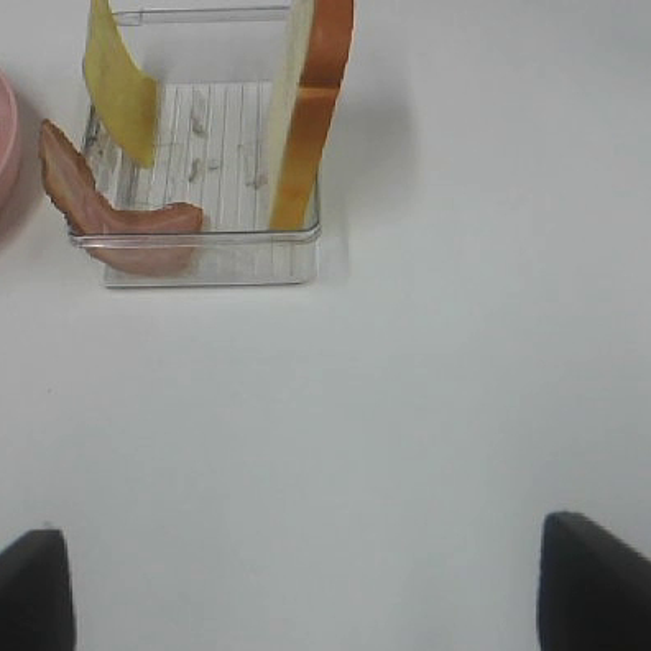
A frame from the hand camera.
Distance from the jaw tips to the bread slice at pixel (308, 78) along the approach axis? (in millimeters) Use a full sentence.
In the gripper's forward direction, the gap from the tips to the bread slice at pixel (308, 78) measures 313mm.

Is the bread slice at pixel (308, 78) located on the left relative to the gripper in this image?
no

